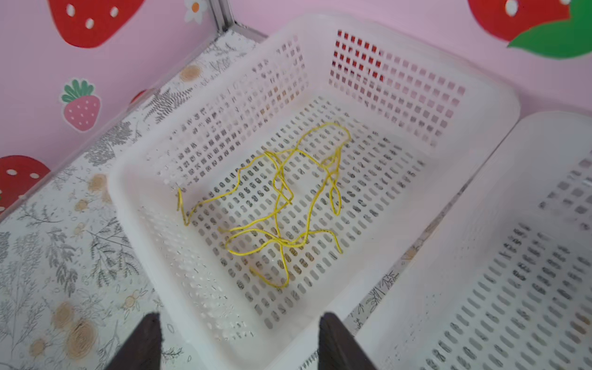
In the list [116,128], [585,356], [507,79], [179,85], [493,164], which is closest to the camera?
[493,164]

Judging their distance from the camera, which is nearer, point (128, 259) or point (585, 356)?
point (585, 356)

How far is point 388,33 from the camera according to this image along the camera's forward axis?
375mm

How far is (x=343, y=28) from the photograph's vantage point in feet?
1.311

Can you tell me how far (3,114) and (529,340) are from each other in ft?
2.217

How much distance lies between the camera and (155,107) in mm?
500

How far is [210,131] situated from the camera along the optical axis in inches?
15.07

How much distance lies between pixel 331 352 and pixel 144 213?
0.915 feet

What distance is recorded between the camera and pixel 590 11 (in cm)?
30.0

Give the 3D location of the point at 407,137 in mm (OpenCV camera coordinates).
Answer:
(135, -58, 421)

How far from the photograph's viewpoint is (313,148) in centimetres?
42.7

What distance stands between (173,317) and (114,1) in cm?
46.7

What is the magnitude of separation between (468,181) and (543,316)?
139 mm

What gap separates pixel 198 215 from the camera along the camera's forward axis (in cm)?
39.6

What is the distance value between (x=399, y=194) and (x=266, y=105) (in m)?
0.195

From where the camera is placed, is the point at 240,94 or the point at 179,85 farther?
the point at 179,85

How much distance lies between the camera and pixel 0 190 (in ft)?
1.486

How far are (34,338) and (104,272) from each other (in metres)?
0.101

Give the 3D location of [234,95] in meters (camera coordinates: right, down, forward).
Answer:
(-0.078, -0.106, 0.383)

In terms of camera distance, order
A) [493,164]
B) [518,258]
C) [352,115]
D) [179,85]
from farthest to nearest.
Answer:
[179,85]
[352,115]
[518,258]
[493,164]

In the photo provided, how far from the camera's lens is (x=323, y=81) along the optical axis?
465 mm

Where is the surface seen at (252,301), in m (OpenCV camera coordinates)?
(-0.049, 0.115, 0.346)

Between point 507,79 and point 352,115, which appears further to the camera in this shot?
point 352,115
